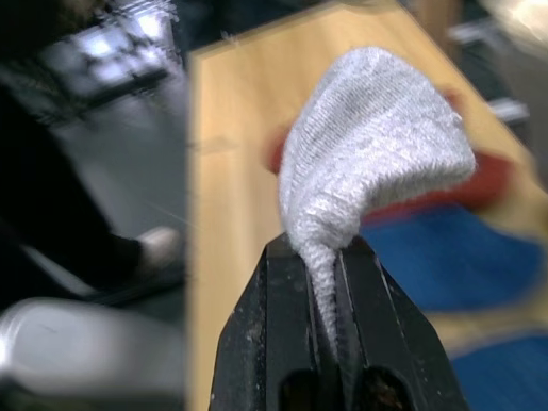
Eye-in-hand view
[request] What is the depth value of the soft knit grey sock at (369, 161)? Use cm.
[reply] 8.4 cm.
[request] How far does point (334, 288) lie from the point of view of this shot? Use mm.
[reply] 72 mm.
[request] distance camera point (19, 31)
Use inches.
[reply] 8.3 in.
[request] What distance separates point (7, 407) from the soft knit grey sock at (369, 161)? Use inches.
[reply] 15.2 in.
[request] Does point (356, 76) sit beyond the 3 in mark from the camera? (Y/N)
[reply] Y.
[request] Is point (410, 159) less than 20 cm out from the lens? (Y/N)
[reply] Y.
